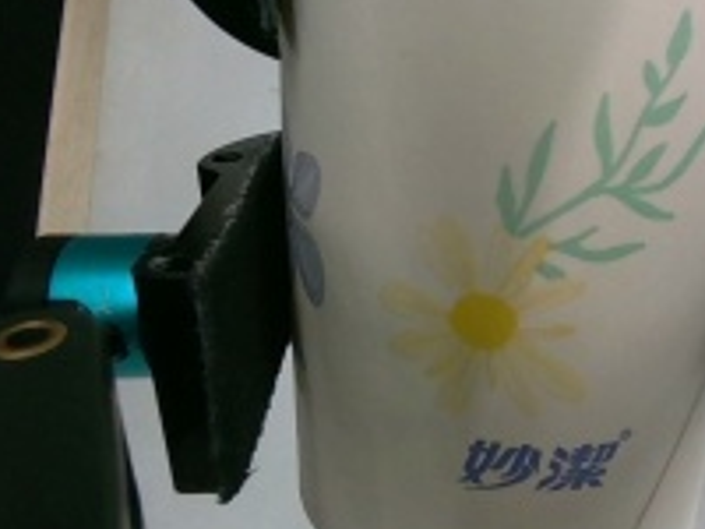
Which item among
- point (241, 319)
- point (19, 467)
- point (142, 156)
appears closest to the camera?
point (19, 467)

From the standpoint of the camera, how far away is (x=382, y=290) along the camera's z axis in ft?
0.221

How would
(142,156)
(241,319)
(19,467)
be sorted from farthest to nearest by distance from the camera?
(142,156) > (241,319) > (19,467)

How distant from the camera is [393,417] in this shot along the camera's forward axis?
7.2 cm

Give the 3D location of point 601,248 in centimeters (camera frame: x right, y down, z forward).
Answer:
(2.0, -0.1, 6.0)

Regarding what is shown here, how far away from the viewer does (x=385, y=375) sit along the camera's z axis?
71 mm

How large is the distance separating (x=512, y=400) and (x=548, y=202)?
0.060ft

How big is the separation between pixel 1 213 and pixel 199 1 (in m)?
0.264

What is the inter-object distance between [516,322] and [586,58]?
0.073 feet

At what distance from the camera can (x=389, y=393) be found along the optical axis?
7.1 centimetres

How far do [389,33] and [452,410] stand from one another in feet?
0.108

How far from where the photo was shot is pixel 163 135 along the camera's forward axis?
20.0cm

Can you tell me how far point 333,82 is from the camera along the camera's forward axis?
0.207 feet

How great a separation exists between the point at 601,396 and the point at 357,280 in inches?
0.94

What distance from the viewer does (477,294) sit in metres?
0.063

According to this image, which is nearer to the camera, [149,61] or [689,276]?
[689,276]

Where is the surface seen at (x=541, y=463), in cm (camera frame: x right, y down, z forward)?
(1.7, 1.8, 6.9)

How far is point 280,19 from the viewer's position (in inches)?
2.70

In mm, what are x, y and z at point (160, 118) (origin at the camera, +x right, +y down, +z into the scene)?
(-48, -38, 202)

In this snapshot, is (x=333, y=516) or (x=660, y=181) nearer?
(x=660, y=181)

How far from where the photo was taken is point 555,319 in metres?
0.062
